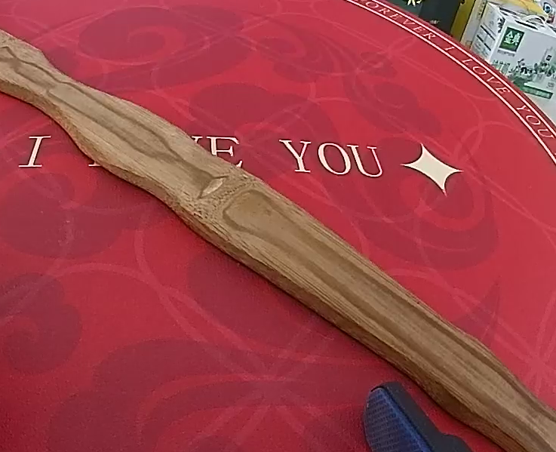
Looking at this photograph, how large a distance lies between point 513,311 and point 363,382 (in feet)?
0.194

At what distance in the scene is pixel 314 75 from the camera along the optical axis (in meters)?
0.195

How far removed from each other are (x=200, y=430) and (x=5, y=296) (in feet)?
0.197

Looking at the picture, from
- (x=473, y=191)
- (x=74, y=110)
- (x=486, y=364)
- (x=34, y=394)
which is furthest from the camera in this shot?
(x=473, y=191)

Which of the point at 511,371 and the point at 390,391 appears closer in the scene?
the point at 390,391

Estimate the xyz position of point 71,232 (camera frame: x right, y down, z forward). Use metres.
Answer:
(-0.057, 0.001, 0.120)

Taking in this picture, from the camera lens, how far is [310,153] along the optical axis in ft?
0.522

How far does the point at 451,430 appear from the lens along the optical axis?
4.08 inches

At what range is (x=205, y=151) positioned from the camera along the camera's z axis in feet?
0.463

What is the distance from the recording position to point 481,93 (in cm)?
21.9

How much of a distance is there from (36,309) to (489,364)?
117 mm

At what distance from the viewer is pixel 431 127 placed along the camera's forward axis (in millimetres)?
186

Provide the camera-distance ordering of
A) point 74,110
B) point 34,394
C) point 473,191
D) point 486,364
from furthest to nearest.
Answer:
point 473,191
point 74,110
point 486,364
point 34,394

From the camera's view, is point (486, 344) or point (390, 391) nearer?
point (390, 391)

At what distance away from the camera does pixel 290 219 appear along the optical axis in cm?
12.8

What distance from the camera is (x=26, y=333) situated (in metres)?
0.098

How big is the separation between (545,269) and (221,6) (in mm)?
198

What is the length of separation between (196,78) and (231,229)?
8.4cm

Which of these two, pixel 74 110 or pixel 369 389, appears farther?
pixel 74 110

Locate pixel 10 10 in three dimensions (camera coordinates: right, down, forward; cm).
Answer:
(-13.9, -12.3, 20.6)

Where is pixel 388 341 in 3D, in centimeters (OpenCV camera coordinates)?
(2.8, 2.7, 11.0)

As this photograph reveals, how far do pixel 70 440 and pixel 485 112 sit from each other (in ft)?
0.704

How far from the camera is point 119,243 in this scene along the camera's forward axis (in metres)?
0.121
